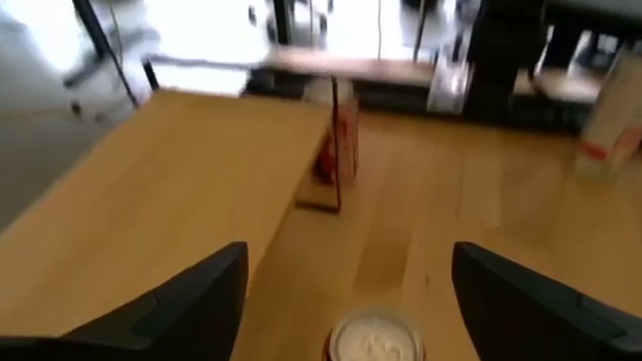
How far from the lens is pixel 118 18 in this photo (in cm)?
298.2

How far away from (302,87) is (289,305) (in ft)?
1.240

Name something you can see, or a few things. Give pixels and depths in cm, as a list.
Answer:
- can (373, 359): 22.6 cm

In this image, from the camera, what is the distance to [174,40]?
2.642 m

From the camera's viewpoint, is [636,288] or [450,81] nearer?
[636,288]

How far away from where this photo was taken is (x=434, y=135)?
559 millimetres

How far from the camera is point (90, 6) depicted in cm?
222.3

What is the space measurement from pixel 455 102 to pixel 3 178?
7.060ft

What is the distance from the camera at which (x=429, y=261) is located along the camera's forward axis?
0.415 metres

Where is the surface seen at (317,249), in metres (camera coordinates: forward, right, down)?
(0.434, -0.004, 0.075)

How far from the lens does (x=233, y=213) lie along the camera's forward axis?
28.4 cm

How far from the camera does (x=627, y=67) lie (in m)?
0.399

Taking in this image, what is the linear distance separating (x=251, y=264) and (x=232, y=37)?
8.585 feet

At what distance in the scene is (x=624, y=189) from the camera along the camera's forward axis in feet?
1.536

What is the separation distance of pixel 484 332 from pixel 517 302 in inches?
0.65

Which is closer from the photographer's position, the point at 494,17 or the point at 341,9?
the point at 494,17

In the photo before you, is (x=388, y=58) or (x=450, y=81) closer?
(x=450, y=81)

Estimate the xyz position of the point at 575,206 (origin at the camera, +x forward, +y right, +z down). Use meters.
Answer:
(0.454, 0.289, 0.029)
